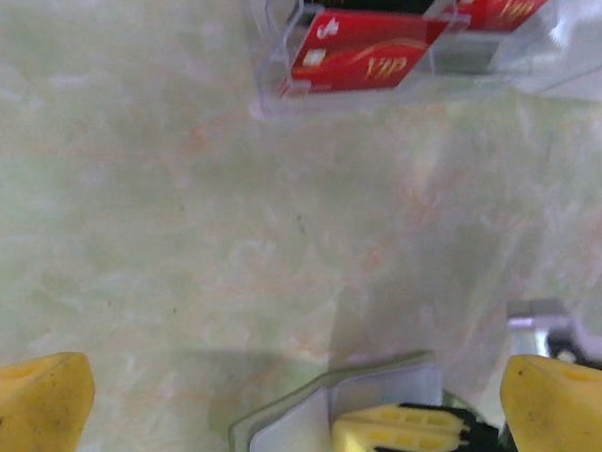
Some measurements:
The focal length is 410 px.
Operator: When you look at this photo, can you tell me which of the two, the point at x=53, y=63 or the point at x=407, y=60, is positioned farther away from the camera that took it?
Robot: the point at x=407, y=60
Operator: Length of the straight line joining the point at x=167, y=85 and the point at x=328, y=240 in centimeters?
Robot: 11.6 cm
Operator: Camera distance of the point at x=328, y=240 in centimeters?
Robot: 23.4 cm
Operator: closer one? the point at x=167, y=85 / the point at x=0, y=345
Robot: the point at x=0, y=345
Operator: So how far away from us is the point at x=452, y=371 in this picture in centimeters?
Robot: 27.6 cm
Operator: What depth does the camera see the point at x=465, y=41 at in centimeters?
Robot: 28.4 cm
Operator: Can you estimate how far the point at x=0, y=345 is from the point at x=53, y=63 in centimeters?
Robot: 11.7 cm
